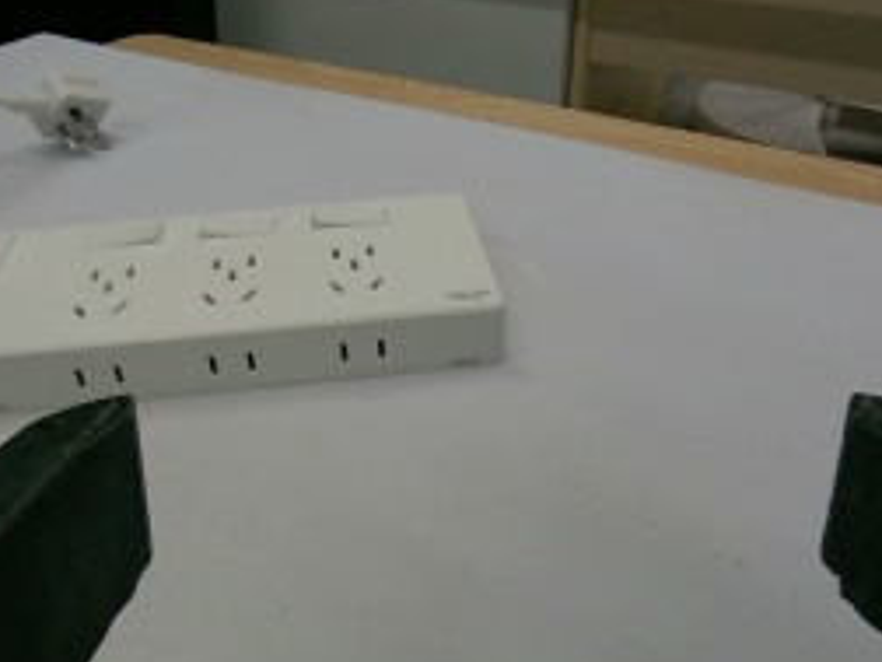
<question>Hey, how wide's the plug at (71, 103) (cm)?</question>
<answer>4.4 centimetres or so.</answer>
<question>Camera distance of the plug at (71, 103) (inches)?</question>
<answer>16.0 inches, roughly.</answer>
